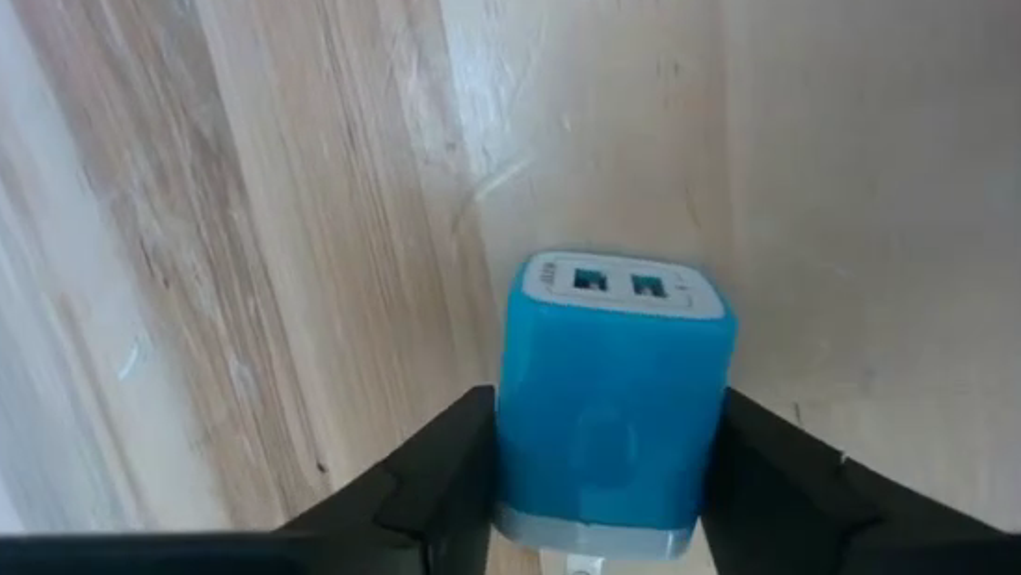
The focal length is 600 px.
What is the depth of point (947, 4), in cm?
8.9
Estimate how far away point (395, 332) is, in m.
0.119
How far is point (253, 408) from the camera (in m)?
0.129
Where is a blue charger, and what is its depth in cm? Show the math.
Pixel: (612, 402)
Endpoints: (494, 413), (712, 441)
Apparent size = sqrt((712 - 494)^2 + (441 - 413)^2) = 220 px
Actual size: about 3.1 cm
Distance = focal length * actual size / apparent size = 600 * 3.1 / 220 = 8.5 cm
